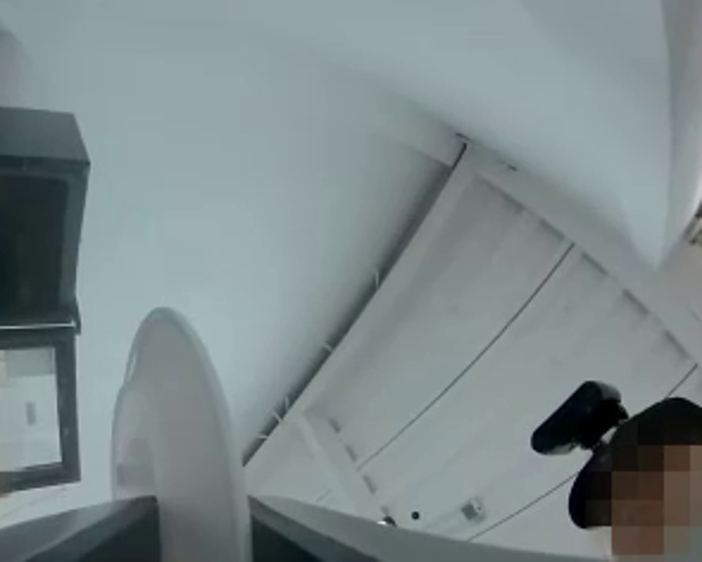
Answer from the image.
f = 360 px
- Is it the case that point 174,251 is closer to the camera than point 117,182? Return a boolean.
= false
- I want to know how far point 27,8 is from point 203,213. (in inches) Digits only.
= 30.8
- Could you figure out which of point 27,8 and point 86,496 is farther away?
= point 86,496
